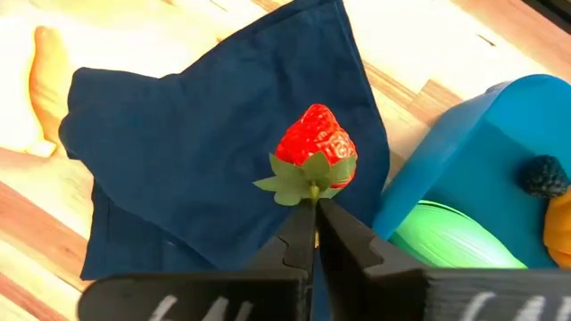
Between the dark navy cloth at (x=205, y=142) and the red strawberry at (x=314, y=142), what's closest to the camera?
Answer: red strawberry
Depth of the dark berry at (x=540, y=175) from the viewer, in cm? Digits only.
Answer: 18.1
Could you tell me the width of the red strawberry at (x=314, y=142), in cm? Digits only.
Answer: 3.9
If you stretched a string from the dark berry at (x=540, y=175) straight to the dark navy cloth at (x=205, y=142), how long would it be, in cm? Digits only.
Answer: 21.4
